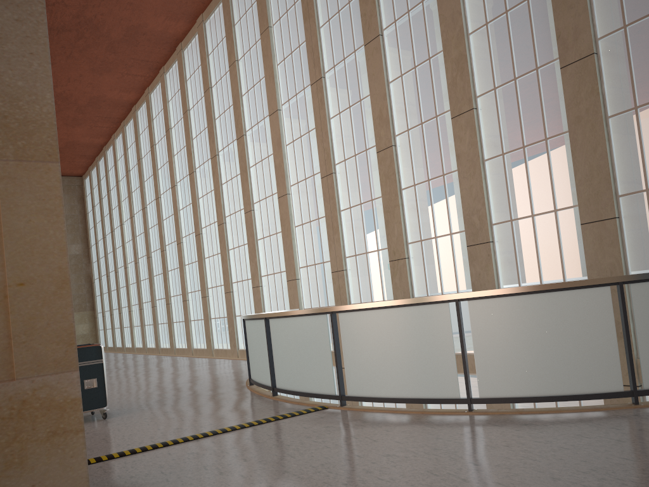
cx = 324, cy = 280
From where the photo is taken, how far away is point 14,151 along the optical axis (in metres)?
5.37

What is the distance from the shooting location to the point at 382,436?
24.4ft

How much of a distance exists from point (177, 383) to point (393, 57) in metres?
11.8

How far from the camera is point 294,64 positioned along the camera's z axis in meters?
22.0

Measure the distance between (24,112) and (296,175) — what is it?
17.3m

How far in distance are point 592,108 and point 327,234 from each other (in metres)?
10.5

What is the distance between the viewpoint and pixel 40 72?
5.56 m

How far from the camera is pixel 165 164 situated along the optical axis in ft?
117

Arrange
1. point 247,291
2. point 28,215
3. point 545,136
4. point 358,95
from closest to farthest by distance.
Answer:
point 28,215 → point 545,136 → point 358,95 → point 247,291

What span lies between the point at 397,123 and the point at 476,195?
405 cm

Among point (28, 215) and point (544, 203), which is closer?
point (28, 215)

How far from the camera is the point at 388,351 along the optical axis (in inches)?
357

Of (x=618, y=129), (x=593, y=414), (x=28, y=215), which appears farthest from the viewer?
(x=618, y=129)

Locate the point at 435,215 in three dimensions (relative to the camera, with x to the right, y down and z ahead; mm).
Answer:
(3193, -1876, 16191)

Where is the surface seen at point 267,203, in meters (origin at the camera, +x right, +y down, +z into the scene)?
(-2.49, -3.35, 24.62)

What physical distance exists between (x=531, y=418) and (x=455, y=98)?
1013 cm

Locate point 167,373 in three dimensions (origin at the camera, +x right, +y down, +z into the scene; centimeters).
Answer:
(-555, 329, 1975)

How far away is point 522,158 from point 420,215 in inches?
149

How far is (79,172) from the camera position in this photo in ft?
182

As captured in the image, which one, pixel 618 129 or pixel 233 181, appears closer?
pixel 618 129

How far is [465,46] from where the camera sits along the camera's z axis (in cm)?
1464

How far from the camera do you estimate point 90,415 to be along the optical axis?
1218 centimetres

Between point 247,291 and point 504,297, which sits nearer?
point 504,297
